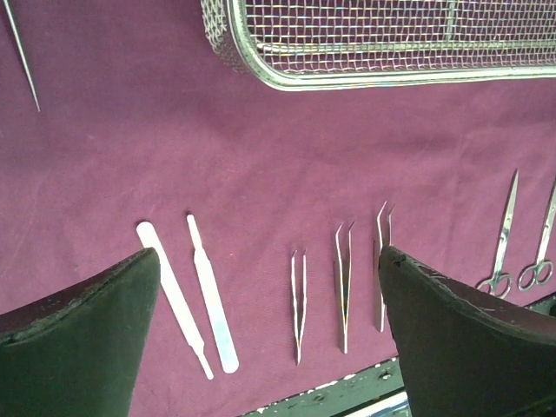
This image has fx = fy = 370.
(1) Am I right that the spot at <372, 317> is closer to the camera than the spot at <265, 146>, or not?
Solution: no
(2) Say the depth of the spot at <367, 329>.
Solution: ~31.5 centimeters
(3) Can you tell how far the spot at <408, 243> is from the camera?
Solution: ~30.4 centimeters
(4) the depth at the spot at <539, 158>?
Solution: ~33.8 centimeters
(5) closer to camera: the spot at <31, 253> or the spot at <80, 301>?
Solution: the spot at <80, 301>
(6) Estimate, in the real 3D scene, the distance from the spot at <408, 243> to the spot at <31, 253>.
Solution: ~26.0 centimeters
